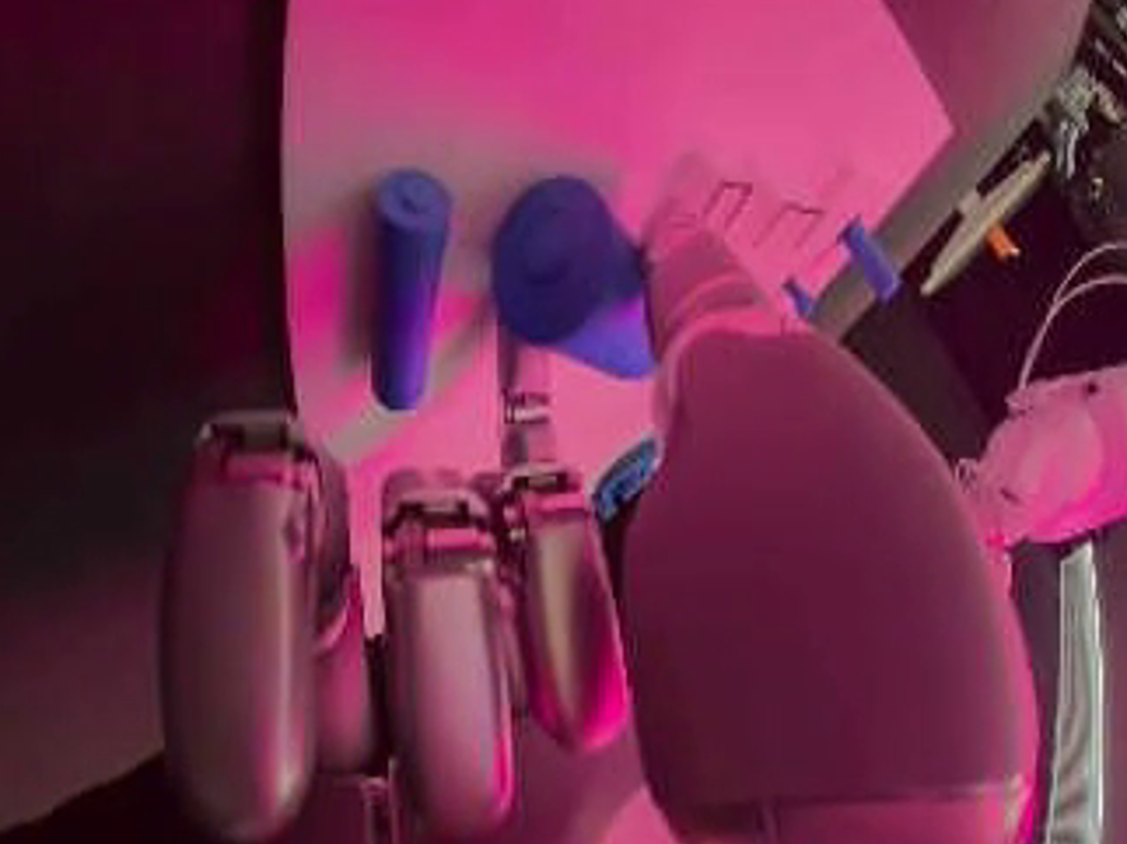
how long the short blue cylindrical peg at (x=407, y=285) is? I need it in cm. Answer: 5 cm
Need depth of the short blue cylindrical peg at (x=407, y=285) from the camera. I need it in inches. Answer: 3 in
